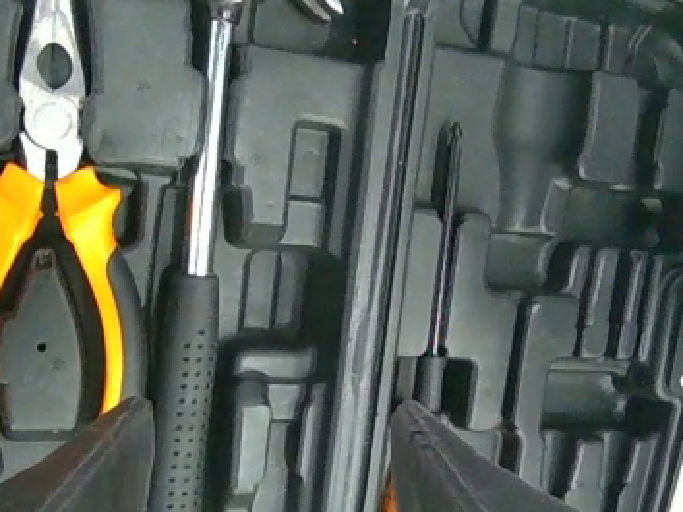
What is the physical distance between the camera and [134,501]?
0.13 m

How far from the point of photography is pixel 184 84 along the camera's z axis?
22.2cm

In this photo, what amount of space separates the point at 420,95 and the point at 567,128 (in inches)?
2.69

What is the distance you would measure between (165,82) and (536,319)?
157 mm

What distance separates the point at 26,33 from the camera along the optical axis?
20.5cm

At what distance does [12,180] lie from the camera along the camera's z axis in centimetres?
20.4

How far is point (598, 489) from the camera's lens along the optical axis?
30.5 centimetres

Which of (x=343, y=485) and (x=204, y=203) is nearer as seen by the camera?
(x=204, y=203)

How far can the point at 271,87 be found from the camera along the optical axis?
0.23m

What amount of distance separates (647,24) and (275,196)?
161mm

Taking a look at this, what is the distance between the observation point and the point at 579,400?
0.997 feet

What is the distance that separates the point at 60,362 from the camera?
21.7 centimetres

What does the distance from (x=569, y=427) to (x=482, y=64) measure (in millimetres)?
145

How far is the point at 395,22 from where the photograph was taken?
0.24 metres

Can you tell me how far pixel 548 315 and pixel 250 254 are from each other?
0.382ft

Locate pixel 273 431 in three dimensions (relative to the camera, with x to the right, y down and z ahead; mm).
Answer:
(-23, 59, 247)

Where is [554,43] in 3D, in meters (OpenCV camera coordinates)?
(0.079, -0.079, 0.294)

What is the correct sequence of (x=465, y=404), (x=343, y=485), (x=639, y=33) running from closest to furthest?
(x=343, y=485) < (x=465, y=404) < (x=639, y=33)

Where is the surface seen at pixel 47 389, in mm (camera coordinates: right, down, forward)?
(-88, 40, 216)

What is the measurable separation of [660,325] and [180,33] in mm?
214

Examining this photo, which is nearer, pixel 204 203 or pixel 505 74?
pixel 204 203

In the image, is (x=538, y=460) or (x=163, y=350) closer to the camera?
(x=163, y=350)

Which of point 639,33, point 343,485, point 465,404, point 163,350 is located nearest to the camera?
point 163,350
